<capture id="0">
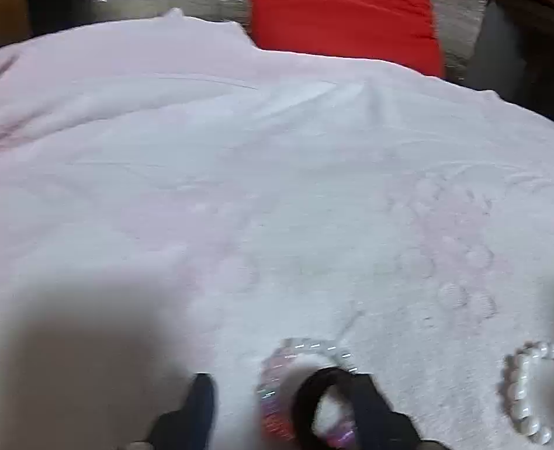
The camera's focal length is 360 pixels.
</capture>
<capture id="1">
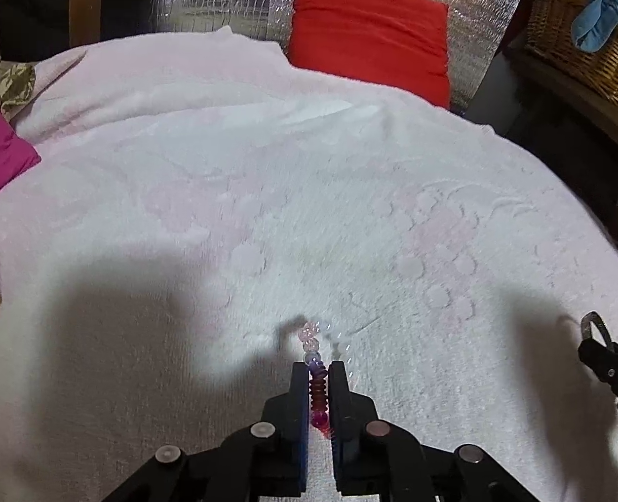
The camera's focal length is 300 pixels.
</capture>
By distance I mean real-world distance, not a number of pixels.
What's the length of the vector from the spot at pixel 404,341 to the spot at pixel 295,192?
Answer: 129 millimetres or so.
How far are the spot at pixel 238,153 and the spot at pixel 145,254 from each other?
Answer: About 129 millimetres, straight-line.
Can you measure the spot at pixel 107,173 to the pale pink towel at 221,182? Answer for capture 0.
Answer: It's about 93 millimetres.
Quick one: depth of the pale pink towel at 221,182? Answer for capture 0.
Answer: Maybe 244 millimetres.
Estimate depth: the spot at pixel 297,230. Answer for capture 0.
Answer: Roughly 210 millimetres from the viewpoint.
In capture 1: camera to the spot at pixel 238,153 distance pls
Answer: That's 251 millimetres.
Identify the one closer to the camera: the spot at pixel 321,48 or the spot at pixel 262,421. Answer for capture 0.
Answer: Pretty sure it's the spot at pixel 262,421.
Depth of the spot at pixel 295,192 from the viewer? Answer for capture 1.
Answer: The camera is 221 millimetres from the spot at pixel 295,192.
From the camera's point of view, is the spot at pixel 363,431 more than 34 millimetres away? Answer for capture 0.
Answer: yes
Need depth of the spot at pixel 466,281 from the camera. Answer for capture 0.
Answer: It's about 187 millimetres away.
